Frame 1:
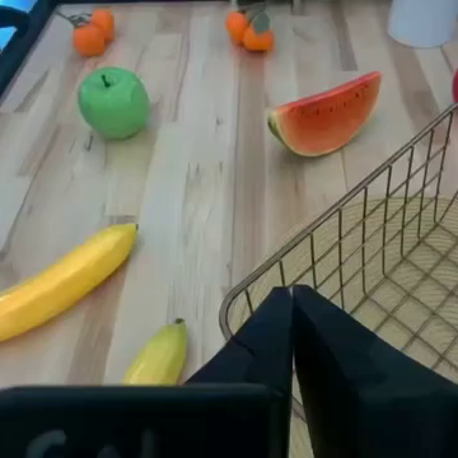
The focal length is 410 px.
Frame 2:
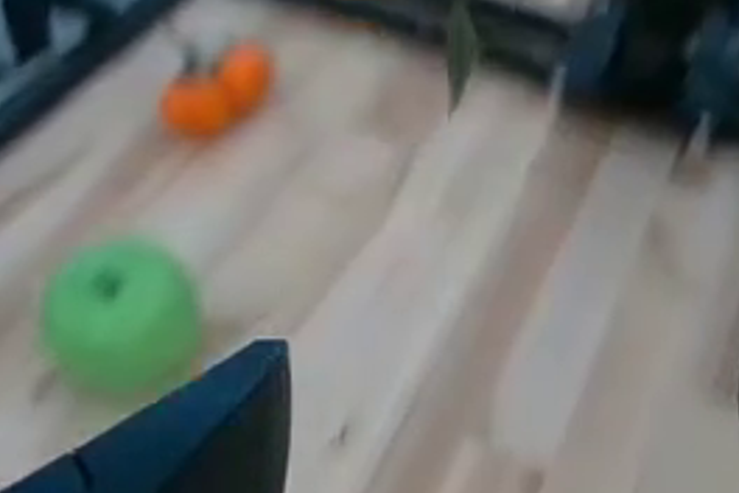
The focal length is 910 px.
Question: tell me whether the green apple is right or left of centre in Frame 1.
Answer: left

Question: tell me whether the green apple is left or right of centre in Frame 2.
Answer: left

